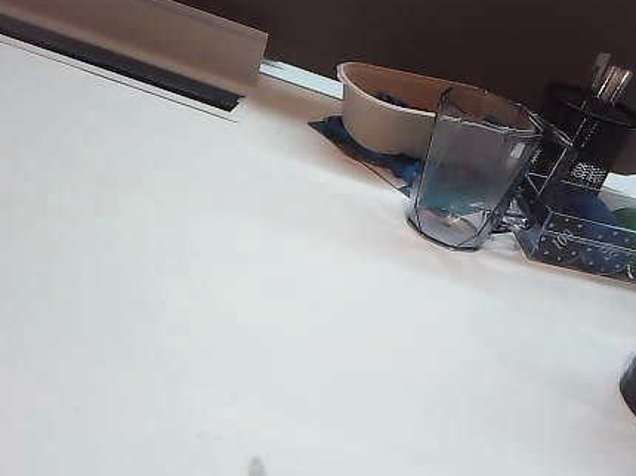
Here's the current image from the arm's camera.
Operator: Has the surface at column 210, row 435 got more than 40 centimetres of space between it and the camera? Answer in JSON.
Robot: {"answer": false}
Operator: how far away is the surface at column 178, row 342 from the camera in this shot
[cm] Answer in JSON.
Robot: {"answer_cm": 33.8}
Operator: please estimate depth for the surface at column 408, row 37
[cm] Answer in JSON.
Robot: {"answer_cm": 67.0}
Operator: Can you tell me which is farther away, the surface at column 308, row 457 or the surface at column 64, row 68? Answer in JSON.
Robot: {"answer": "surface at column 64, row 68"}
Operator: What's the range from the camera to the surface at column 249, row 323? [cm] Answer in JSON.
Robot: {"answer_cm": 36.5}
